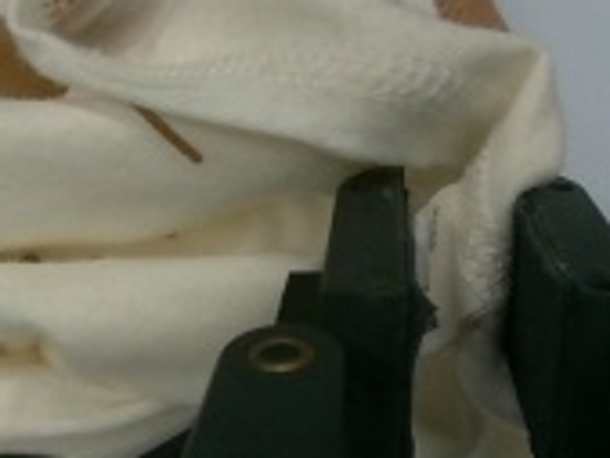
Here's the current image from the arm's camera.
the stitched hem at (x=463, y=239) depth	95 mm
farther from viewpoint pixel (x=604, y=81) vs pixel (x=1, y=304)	pixel (x=604, y=81)
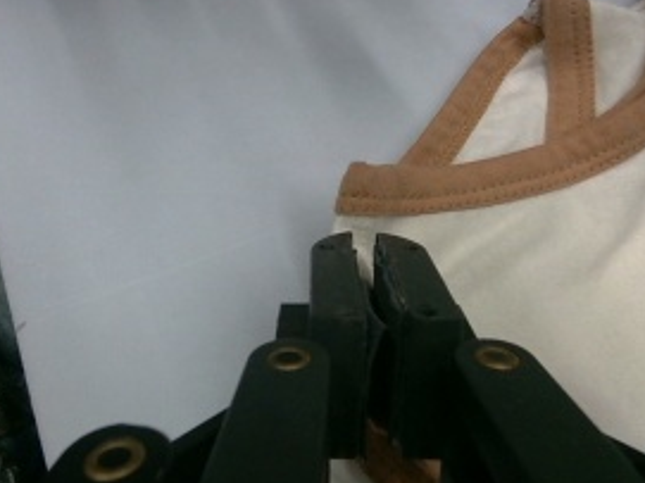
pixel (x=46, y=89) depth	142 mm
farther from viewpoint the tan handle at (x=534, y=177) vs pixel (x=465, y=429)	the tan handle at (x=534, y=177)
